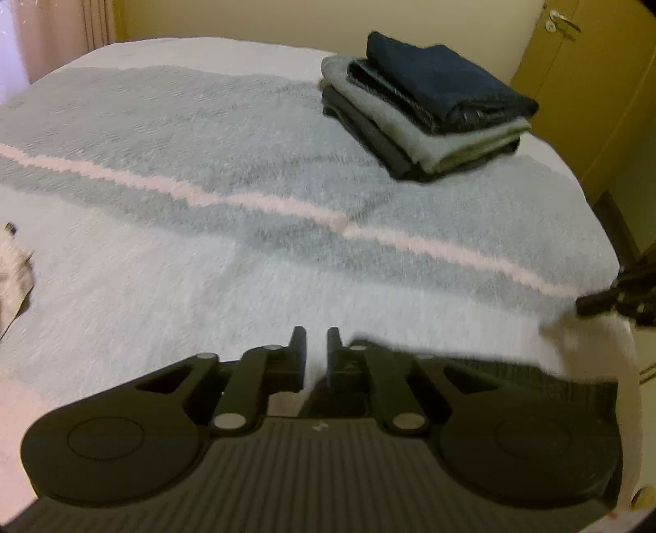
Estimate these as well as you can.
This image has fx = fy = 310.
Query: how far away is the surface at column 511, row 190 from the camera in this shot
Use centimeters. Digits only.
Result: 39.4
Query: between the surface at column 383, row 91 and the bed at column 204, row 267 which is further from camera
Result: surface at column 383, row 91
